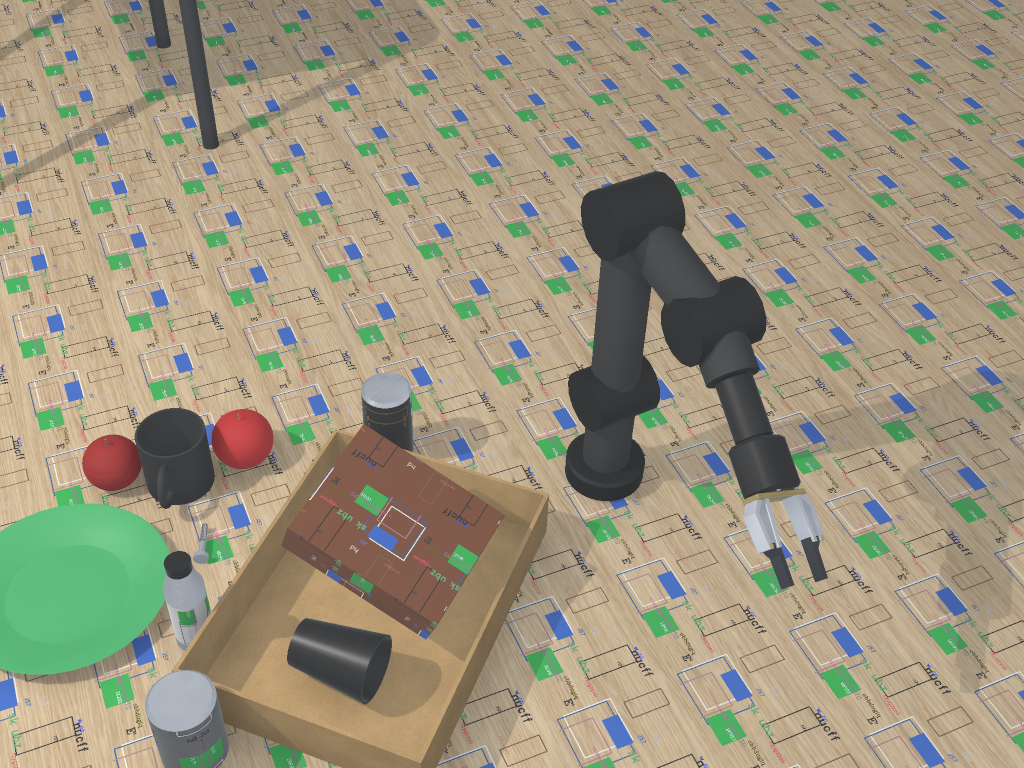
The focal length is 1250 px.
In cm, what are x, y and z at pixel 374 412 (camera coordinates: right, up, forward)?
(-17.9, -3.7, 163.1)

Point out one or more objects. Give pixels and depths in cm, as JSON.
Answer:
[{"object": "cup", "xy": [341, 657], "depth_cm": 139.9}, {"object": "box", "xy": [393, 531], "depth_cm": 143.7}]

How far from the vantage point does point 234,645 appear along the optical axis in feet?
4.89

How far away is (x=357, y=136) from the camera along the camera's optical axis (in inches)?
89.68

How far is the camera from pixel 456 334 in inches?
74.88

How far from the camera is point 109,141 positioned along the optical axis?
7.358 ft

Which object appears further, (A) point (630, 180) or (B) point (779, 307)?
(B) point (779, 307)

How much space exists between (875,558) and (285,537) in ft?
2.47

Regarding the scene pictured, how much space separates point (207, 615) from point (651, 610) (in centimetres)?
53.5

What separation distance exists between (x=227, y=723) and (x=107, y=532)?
32.8 centimetres

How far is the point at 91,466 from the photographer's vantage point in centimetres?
161.7

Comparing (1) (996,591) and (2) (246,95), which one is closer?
(1) (996,591)

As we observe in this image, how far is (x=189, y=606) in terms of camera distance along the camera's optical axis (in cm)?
142.4

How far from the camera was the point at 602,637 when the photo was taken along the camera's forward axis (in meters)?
1.52

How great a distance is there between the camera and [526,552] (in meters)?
1.54

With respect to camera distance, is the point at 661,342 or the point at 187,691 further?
the point at 661,342

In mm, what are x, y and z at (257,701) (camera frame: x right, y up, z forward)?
(-276, -344, 1357)

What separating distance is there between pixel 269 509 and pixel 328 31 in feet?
4.14
